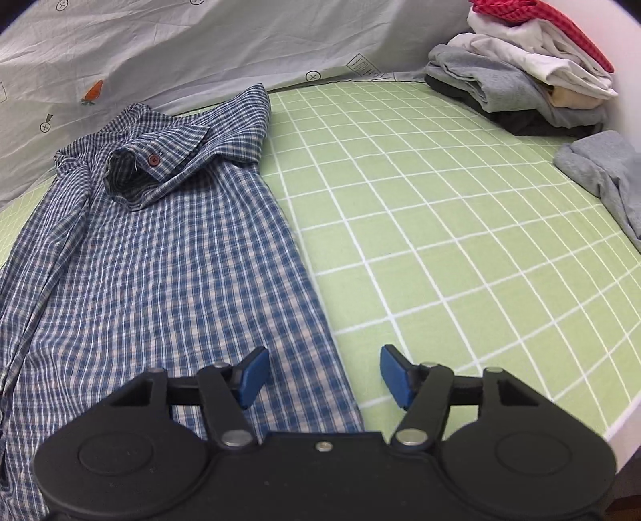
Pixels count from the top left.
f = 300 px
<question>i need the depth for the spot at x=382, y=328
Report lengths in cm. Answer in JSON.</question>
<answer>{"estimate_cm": 17.7}</answer>
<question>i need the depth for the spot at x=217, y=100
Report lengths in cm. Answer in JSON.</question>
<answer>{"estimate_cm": 47.4}</answer>
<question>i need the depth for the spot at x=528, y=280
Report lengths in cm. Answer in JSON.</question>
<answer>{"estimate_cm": 19.0}</answer>
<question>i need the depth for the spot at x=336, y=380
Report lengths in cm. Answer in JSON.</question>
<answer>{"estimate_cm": 15.1}</answer>
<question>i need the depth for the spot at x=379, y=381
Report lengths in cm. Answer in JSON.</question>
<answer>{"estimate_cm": 15.6}</answer>
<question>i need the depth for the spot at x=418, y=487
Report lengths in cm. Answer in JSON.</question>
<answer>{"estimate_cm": 4.1}</answer>
